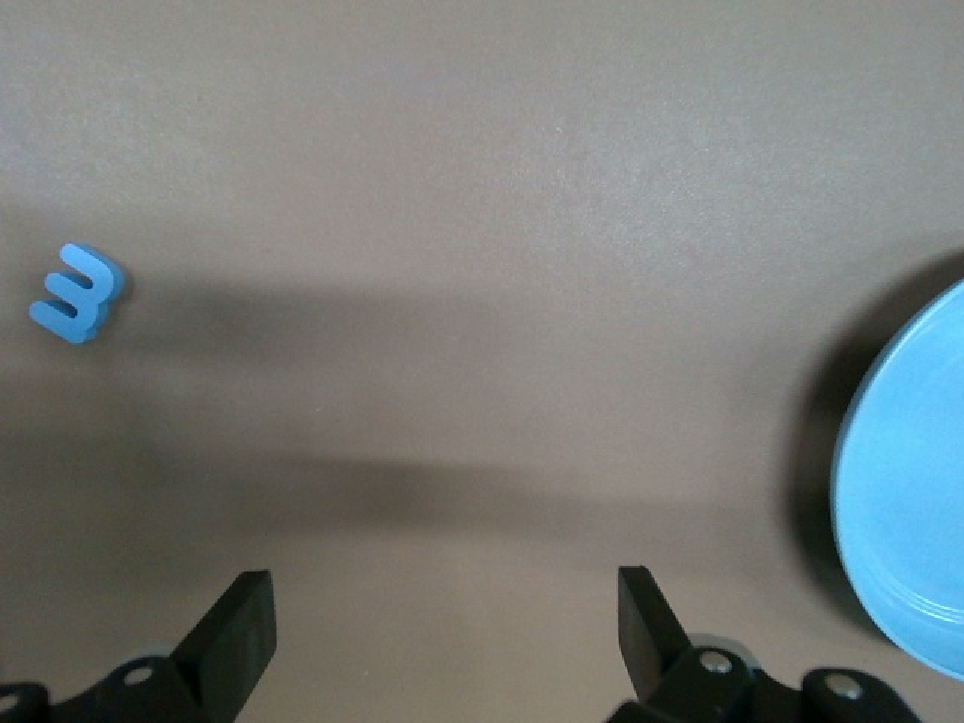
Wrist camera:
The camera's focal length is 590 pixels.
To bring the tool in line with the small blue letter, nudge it left.
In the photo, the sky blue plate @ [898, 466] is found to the right of the gripper.
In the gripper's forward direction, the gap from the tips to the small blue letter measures 82 millimetres.
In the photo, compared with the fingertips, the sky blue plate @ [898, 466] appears higher.
